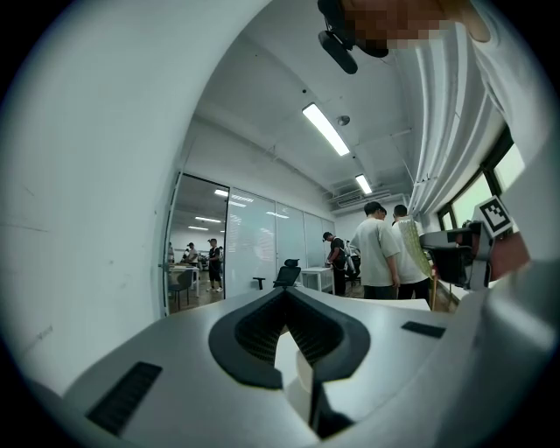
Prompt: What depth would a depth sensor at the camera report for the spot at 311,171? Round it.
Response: about 356 cm

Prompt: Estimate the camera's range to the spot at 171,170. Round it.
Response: about 114 cm

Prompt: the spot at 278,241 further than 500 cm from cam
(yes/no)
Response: no

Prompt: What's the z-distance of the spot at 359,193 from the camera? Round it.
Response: about 421 cm

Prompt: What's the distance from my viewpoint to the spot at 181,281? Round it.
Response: about 207 cm

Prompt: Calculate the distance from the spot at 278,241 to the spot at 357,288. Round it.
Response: about 268 cm

